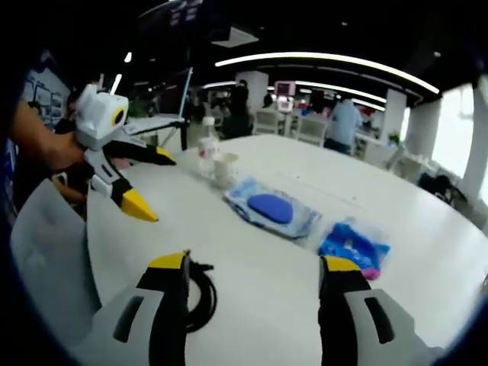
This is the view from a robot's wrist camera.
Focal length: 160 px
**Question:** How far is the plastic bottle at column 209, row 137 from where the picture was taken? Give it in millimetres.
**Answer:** That's 425 mm.

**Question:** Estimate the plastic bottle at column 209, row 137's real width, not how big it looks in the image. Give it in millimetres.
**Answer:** About 60 mm, judging by the image.

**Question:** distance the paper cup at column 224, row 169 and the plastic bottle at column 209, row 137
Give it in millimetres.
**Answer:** Just about 114 mm.

